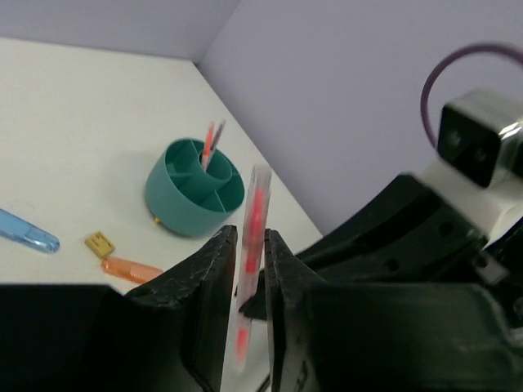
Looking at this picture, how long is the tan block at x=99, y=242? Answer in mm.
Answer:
36
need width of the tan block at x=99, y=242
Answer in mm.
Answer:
24
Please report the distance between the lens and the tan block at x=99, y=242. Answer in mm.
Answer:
422
